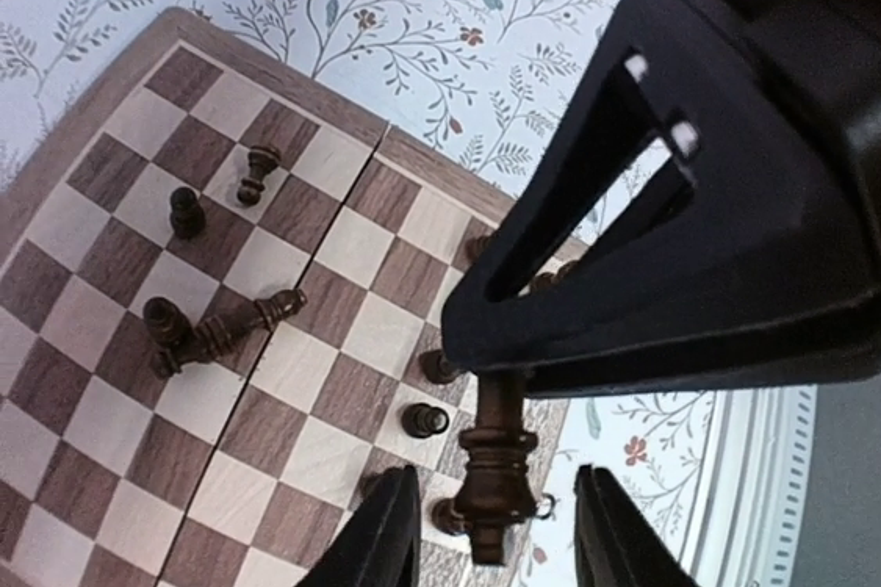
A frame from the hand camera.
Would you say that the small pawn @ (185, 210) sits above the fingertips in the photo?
yes
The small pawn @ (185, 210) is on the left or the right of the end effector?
left
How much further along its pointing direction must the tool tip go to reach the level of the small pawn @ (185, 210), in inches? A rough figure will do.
4
